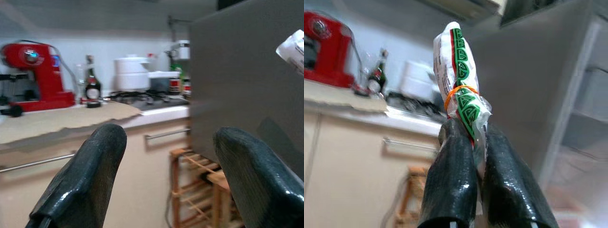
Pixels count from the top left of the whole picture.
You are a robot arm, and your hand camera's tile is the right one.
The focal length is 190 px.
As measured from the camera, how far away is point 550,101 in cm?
30.8

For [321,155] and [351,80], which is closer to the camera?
[321,155]

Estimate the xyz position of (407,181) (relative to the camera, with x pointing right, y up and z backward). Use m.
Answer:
(-0.178, -0.253, -0.699)

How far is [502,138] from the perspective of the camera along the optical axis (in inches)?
2.73

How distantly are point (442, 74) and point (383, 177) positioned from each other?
64.5 cm

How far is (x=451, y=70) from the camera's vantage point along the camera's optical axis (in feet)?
0.40

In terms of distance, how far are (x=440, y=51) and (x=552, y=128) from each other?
0.776ft

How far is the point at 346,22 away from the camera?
3.275 feet

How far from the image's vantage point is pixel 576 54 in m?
0.28

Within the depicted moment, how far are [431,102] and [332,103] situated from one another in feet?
1.72

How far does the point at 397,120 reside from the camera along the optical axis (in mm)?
639

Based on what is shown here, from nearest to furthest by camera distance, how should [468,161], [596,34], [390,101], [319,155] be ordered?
[468,161] → [596,34] → [319,155] → [390,101]

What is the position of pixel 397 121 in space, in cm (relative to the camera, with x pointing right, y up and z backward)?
(-19.4, -3.2, -63.9)

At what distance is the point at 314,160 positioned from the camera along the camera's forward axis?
581 millimetres

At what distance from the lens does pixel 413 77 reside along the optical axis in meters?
0.94

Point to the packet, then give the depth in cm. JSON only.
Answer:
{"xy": [458, 85], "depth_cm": 11.2}

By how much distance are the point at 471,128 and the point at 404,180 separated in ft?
2.27

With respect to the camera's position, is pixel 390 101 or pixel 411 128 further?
pixel 390 101
